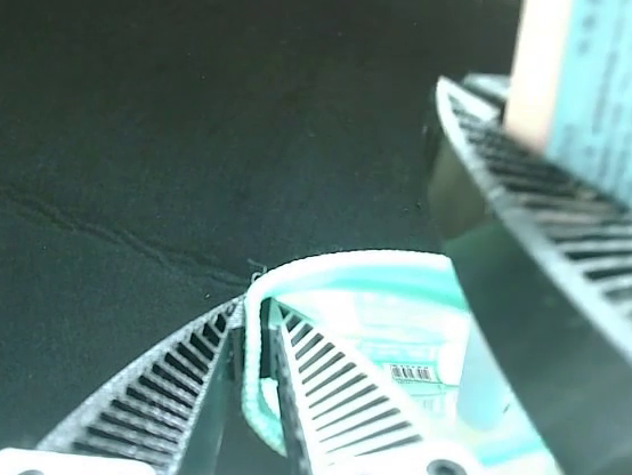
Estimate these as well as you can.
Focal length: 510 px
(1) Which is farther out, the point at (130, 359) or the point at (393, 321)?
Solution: the point at (130, 359)
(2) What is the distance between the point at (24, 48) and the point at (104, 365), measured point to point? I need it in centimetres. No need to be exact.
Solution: 23 cm
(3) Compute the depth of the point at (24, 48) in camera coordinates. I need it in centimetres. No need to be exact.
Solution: 35 cm
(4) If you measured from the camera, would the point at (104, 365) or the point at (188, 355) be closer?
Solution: the point at (188, 355)
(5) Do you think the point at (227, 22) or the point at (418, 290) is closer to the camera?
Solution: the point at (418, 290)
